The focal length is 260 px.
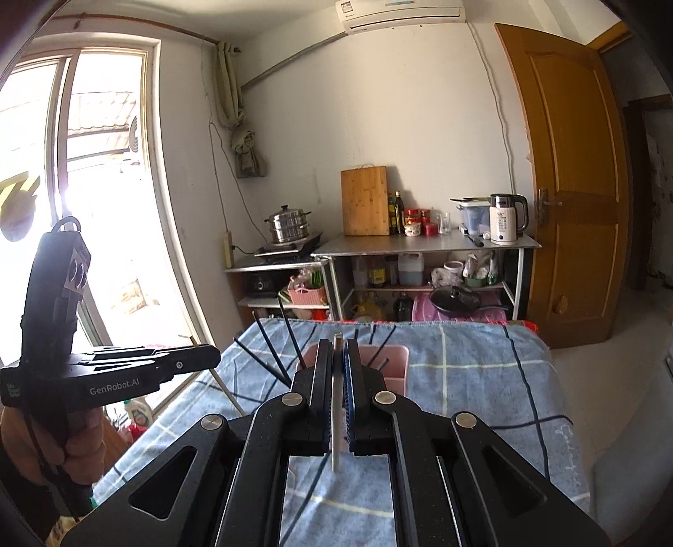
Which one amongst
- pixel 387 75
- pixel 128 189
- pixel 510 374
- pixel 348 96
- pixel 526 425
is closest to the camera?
pixel 526 425

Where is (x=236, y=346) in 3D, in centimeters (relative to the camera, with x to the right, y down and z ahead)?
(-27.3, 17.7, 66.6)

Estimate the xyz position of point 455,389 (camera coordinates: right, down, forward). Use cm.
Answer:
(21.5, 19.1, 39.7)

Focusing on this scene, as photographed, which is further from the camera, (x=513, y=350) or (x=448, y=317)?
(x=448, y=317)

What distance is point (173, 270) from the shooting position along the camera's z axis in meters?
1.329

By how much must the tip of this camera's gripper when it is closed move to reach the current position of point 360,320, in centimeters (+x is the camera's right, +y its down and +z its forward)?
(16.7, 21.0, 153.9)

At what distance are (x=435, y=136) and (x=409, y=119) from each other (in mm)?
193

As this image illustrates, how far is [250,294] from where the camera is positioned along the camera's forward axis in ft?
5.743

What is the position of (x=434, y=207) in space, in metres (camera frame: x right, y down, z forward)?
(0.631, -0.475, 1.504)

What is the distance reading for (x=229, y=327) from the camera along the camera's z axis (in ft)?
5.496

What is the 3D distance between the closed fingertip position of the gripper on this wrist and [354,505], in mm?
277

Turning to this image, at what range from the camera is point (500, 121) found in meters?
1.129

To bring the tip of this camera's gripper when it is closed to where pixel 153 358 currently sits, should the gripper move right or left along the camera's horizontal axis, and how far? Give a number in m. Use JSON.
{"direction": "left", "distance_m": 0.117}

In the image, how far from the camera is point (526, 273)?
44.59 inches

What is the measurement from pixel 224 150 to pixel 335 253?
110.0 centimetres

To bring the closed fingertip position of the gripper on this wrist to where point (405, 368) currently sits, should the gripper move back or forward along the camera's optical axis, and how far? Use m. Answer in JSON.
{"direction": "forward", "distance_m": 0.177}

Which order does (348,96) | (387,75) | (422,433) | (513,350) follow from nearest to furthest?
(422,433), (513,350), (387,75), (348,96)

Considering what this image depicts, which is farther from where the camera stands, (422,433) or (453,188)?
(453,188)

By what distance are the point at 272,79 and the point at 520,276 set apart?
2.096 meters

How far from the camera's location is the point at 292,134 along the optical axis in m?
1.616

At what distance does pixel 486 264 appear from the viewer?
54.84 inches

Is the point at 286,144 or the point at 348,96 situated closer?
the point at 348,96

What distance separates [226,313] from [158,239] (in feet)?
2.221

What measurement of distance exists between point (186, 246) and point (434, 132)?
165.7 centimetres

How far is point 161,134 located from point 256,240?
3.515 ft

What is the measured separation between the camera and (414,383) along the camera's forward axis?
0.442 meters

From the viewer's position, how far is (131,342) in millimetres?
2251
